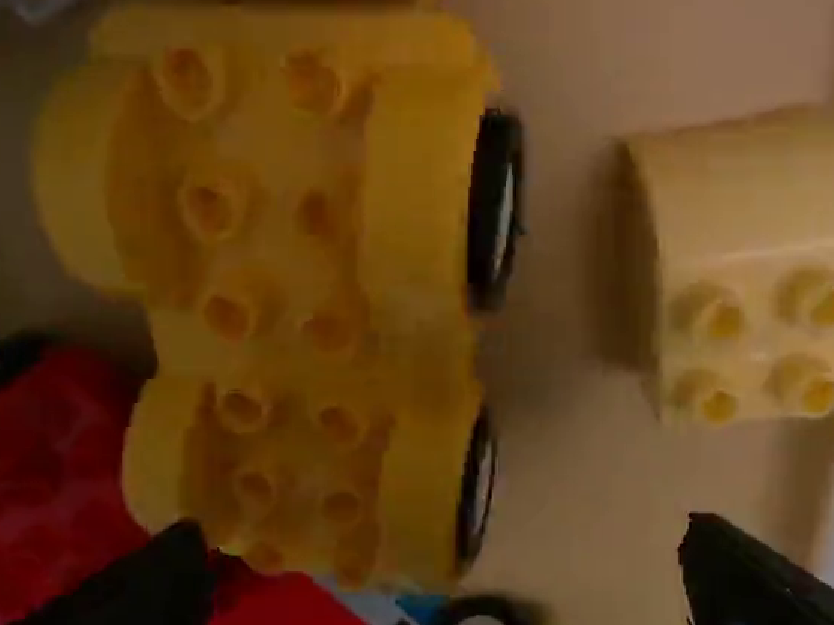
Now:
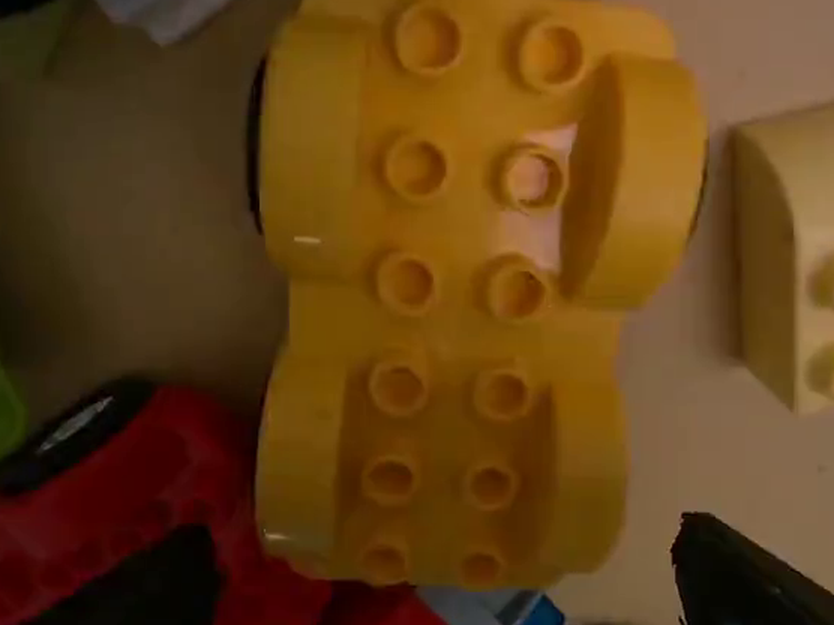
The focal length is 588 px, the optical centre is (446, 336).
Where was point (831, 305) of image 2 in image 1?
[689, 335]
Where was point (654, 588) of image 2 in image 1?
[545, 568]
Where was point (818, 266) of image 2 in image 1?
[681, 294]
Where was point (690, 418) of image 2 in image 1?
[580, 419]
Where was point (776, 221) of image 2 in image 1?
[648, 243]
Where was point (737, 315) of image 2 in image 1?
[627, 325]
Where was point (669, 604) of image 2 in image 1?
[560, 584]
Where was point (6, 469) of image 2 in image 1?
out of view
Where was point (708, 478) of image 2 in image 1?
[598, 475]
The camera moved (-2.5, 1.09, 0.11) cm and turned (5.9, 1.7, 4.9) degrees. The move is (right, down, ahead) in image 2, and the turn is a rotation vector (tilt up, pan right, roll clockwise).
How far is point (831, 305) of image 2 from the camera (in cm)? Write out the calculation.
Same point in image 1: (689, 335)
Lens distortion: small
Without the rotation = (689, 335) rotated by (-5.9, -1.7, -4.9) degrees = (671, 375)
Parallax in x = 671 - 831 = -160 px
Pixels from centre = 671 - 446 = 225 px
Depth = (focal length × move right - pixels from centre × move ahead) / parallax = (588 × (-2.5) - 225 × 0.11) / (-160) = (-1470 - 24.75) / (-160) = -1494.75 / (-160) = 9.3 cm
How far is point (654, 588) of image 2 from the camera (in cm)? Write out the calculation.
Same point in image 1: (545, 568)
Lens distortion: small
Without the rotation = (545, 568) rotated by (-5.9, -1.7, -4.9) degrees = (554, 631)
Parallax in x = 554 - 654 = -100 px
Pixels from centre = 554 - 446 = 108 px
Depth = (focal length × move right - pixels from centre × move ahead) / parallax = (588 × (-2.5) - 108 × 0.11) / (-100) = (-1470 - 11.88) / (-100) = -1481.88 / (-100) = 14.8 cm
